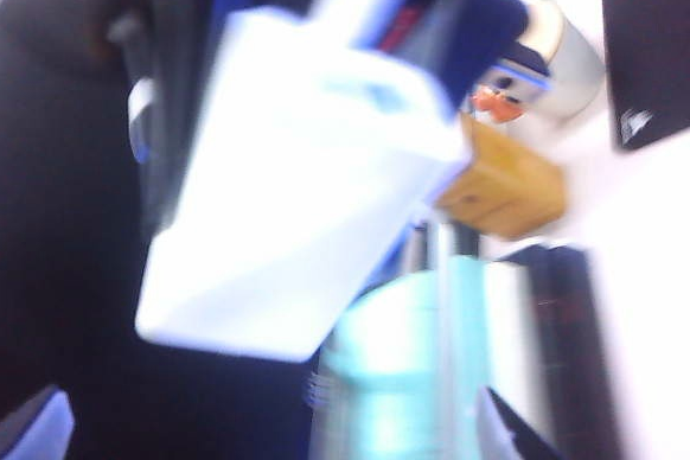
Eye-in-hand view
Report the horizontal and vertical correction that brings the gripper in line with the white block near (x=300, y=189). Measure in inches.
right: 0.2 inches / up: 1.2 inches
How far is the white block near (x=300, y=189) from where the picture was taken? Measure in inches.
around 3.7 inches
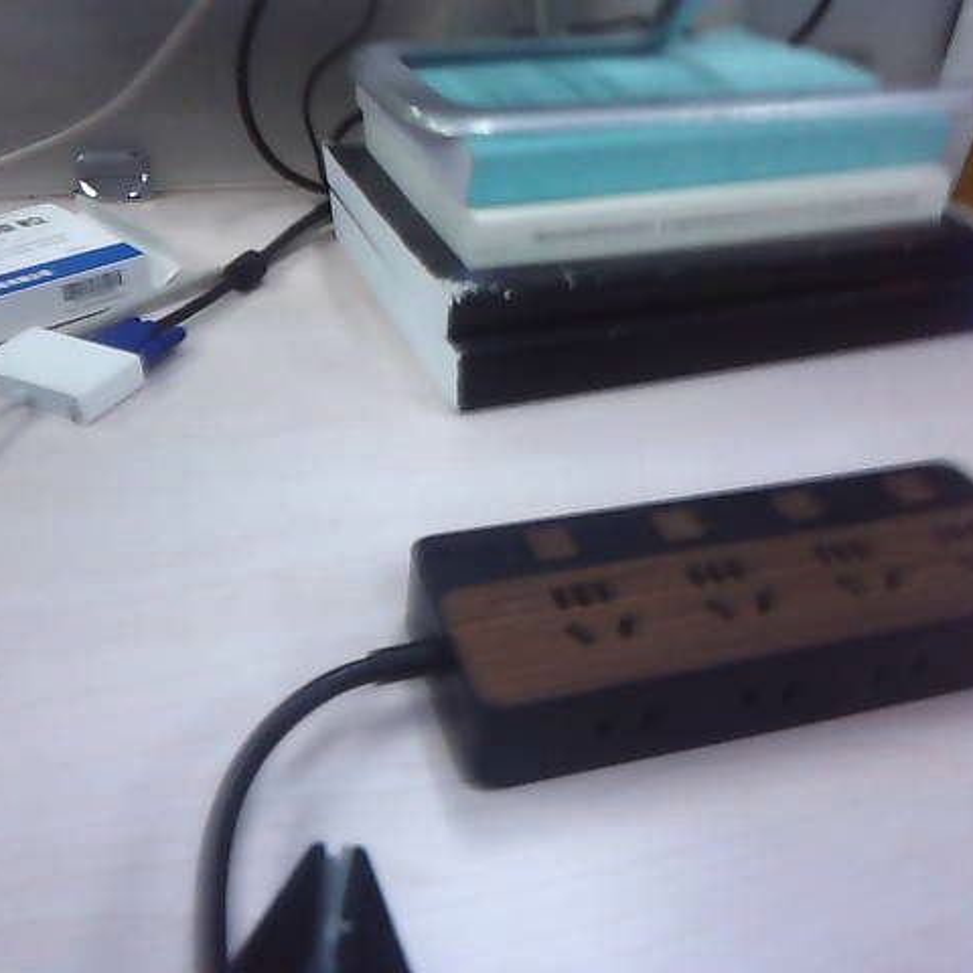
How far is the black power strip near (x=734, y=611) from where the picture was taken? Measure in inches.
around 9.9 inches
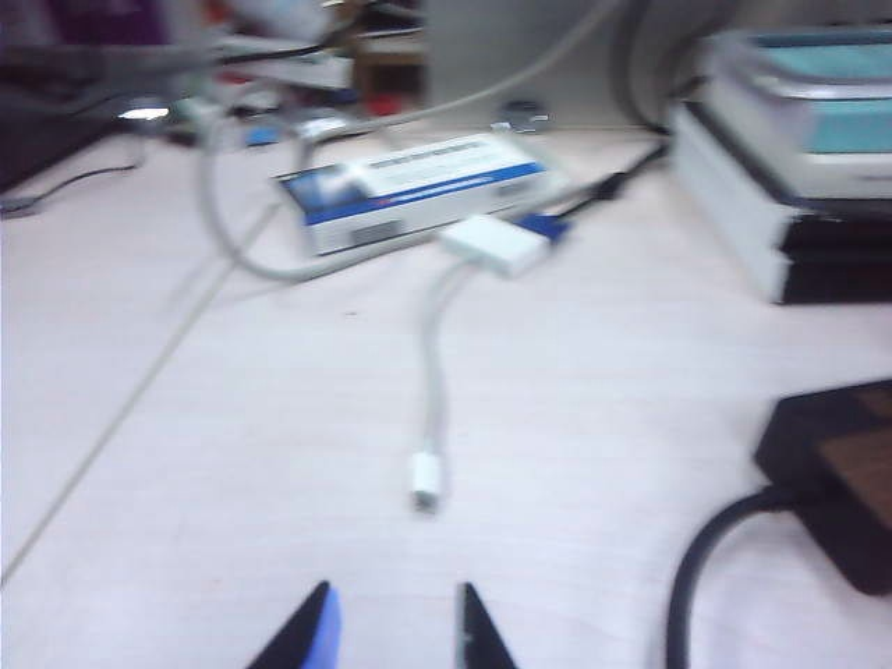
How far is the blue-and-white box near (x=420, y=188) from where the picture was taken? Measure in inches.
around 17.3 inches
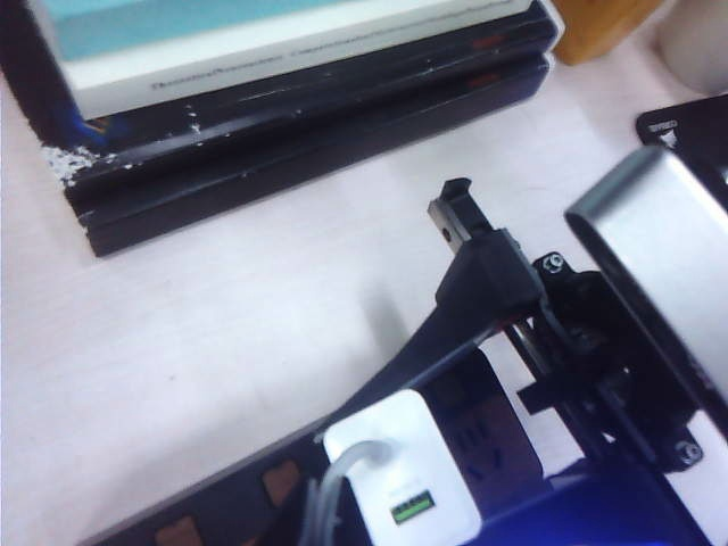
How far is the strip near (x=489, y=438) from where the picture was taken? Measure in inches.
around 9.4 inches
